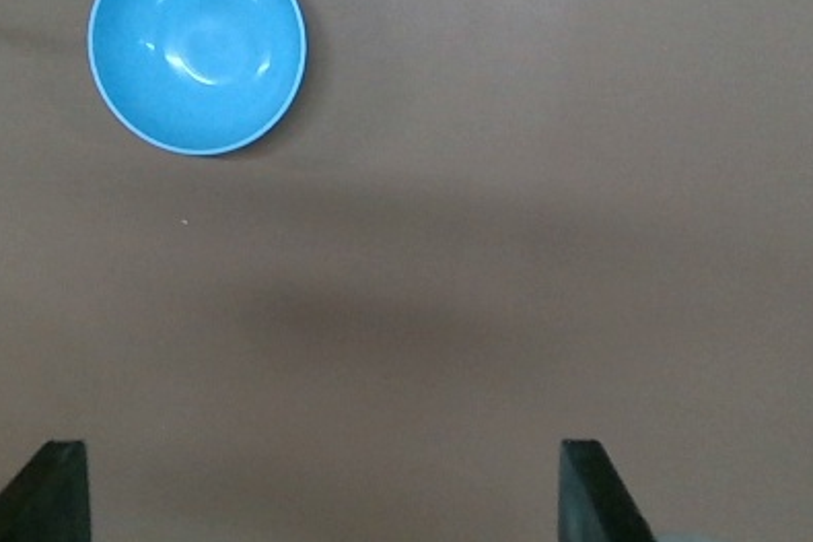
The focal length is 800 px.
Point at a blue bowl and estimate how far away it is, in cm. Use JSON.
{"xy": [194, 34], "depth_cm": 52.1}
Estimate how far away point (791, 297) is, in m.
0.543
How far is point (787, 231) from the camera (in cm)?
53.7
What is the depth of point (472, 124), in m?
0.536
